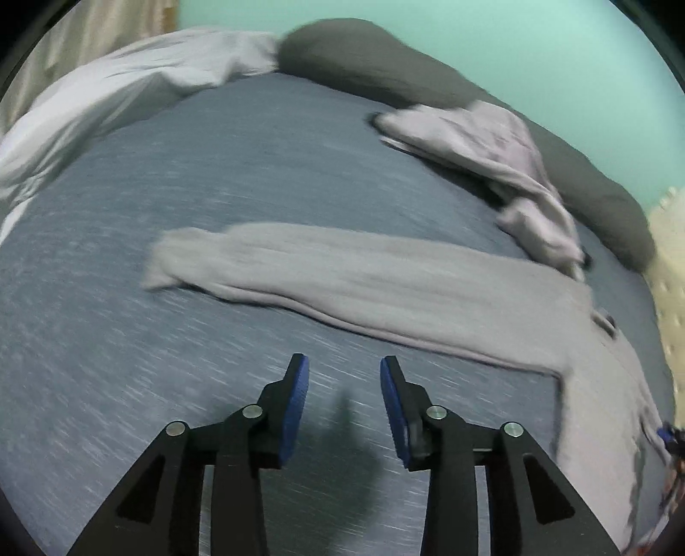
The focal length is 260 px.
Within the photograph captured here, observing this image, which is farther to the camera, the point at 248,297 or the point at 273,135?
the point at 273,135

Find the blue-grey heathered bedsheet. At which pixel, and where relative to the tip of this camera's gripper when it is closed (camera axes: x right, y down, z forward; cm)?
(214, 171), offset (-16.6, -18.7, 15.7)

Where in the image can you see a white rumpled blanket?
[107, 94]

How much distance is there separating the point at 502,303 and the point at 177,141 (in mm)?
523

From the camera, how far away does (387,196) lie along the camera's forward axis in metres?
0.349

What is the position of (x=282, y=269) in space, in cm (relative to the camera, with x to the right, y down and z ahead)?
(-5.0, -1.7, 21.3)

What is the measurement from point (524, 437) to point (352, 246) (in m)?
0.224

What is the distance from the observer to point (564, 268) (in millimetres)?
348

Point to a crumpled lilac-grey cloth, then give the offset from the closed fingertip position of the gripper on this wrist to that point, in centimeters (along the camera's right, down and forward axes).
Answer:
(492, 150), offset (32.5, -33.8, 31.6)

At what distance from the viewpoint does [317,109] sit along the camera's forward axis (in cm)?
48.6

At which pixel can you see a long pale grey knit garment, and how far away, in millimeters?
(364, 278), 233 millimeters

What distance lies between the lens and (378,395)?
19.4 cm

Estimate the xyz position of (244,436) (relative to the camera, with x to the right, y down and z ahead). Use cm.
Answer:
(-2.8, 4.2, 6.3)

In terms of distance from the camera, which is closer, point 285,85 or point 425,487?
point 425,487

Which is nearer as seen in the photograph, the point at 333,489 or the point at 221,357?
the point at 333,489

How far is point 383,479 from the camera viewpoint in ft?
0.517

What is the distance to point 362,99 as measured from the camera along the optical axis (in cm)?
60.4

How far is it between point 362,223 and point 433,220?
0.120 metres

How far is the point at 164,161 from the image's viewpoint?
0.276m

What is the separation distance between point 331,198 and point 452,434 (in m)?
0.297

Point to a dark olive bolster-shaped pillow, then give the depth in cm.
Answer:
(385, 64), 52.5 cm

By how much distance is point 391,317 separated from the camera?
0.720 ft
